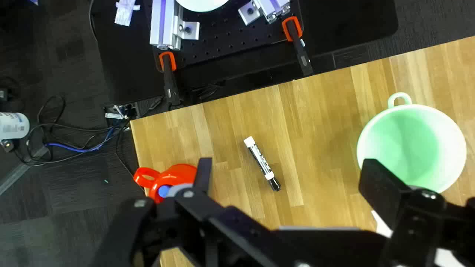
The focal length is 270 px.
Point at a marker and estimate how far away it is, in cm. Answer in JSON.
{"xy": [249, 142], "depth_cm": 53.8}
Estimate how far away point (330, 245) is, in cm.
8.9
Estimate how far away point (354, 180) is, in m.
0.519
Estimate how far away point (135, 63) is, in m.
0.580
